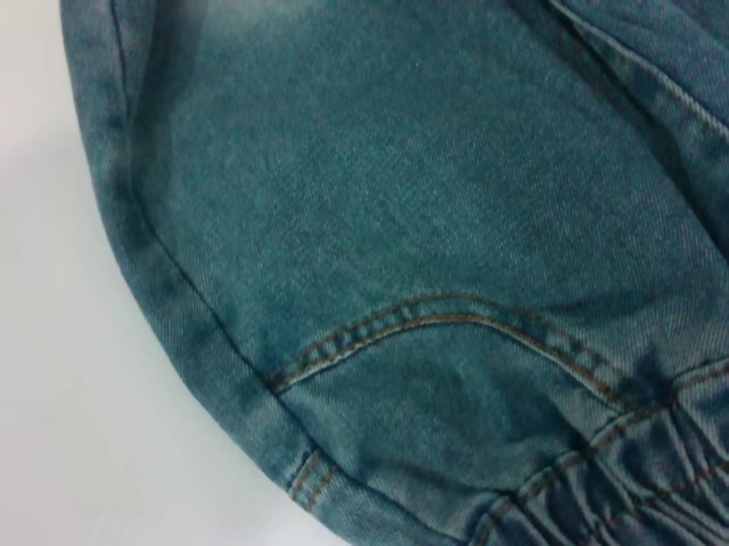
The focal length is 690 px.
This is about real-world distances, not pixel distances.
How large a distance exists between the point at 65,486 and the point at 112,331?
0.057 meters

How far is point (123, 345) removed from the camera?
259mm

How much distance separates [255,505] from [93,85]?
18.0 centimetres

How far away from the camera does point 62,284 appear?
0.267 metres

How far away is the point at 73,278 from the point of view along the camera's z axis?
26.7 centimetres

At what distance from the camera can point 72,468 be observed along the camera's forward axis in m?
0.248

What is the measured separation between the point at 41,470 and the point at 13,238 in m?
0.092

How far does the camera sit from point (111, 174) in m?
0.277

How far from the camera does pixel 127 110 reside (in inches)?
11.19

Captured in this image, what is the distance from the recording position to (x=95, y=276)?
26.7 cm

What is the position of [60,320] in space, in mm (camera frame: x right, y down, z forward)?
(-118, 17, 264)

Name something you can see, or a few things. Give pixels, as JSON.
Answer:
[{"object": "waist", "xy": [638, 484]}]

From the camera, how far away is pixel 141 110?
288mm

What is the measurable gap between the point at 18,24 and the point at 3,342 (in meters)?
0.144

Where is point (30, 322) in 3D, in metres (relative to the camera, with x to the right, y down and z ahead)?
(-0.131, 0.018, 0.267)
